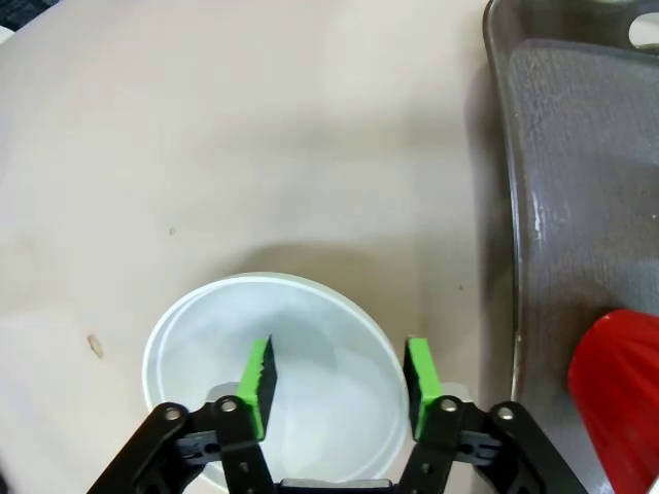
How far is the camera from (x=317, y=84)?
0.532ft

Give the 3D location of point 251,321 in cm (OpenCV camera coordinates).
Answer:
(-3.8, 3.1, 16.7)

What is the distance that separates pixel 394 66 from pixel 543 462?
0.16m

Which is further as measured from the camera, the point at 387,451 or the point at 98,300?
the point at 98,300

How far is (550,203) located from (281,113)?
0.14 meters

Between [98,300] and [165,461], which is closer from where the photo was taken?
[165,461]

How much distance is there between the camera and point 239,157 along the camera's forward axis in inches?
6.76

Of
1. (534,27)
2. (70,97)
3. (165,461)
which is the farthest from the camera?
(70,97)

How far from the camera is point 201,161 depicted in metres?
0.17

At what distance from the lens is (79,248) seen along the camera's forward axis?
0.19 meters

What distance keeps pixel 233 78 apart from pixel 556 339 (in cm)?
21.2

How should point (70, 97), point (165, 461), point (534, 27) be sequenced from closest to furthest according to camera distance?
point (165, 461) → point (534, 27) → point (70, 97)

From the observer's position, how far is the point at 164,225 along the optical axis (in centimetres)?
18.1

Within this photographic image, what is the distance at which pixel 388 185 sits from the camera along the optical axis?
168mm

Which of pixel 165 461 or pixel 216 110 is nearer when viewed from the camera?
pixel 165 461

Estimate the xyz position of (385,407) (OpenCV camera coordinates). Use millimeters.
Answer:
(23, 68, 156)

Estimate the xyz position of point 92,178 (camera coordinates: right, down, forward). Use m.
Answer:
(-0.139, -0.044, 0.181)

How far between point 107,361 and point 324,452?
0.15 metres

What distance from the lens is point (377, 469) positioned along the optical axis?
14.5 cm

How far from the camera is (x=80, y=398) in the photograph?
0.692 feet

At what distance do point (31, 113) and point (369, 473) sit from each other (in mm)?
292

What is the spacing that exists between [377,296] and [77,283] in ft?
0.59

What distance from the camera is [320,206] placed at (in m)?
0.17
